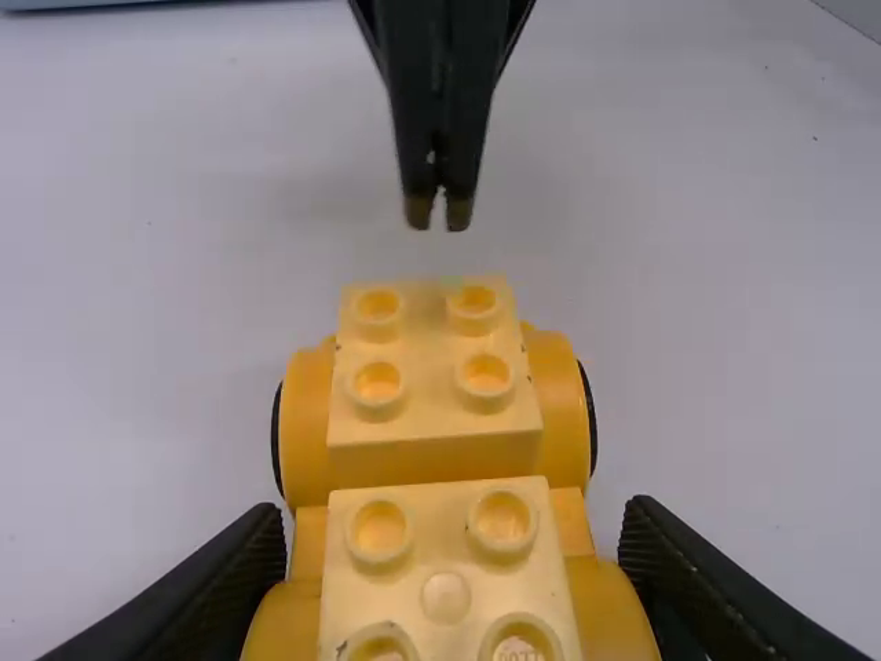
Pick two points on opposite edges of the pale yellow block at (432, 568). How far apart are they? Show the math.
True size ≈ 3.1 cm
Opposite edges: (325, 568), (563, 568)
Apparent size = 563 - 325 = 238 px
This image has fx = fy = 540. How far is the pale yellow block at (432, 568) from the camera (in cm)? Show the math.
Depth = focal length · true size / apparent size = 540 · 3.1 / 238 = 7.0 cm
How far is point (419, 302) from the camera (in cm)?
9.4
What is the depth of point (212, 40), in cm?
29.3
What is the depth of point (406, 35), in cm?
6.3
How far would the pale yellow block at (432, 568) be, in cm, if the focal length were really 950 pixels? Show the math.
Depth = focal length · true size / apparent size = 950 · 3.1 / 238 = 12.4 cm
